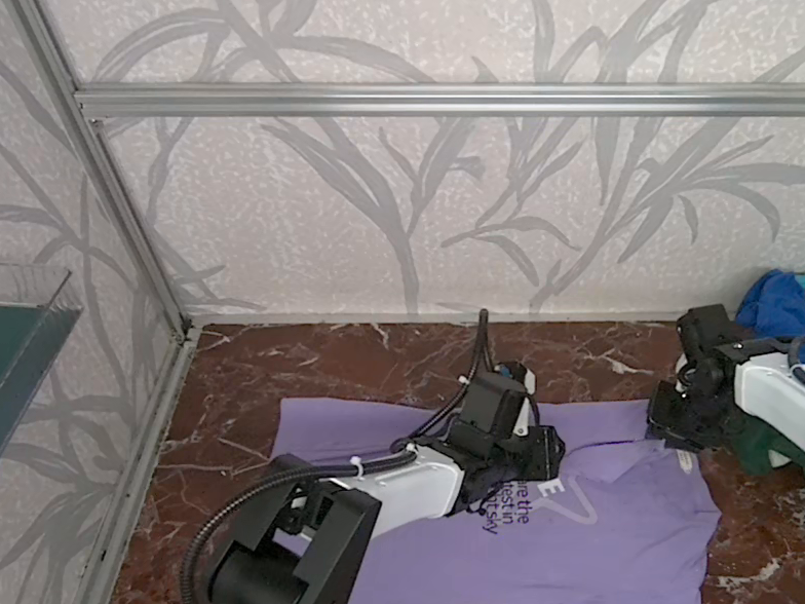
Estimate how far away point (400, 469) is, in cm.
66.1
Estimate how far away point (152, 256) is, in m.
1.154
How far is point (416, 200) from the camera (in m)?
1.118
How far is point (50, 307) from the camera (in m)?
0.750
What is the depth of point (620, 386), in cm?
116.4
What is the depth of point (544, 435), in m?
0.905
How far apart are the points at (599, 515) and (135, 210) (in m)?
0.790
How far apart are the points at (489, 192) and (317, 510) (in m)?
0.648
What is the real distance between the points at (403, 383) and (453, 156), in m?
0.344
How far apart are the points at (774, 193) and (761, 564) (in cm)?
53.9
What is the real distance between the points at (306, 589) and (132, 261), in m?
0.808
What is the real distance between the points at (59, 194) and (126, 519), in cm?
43.7
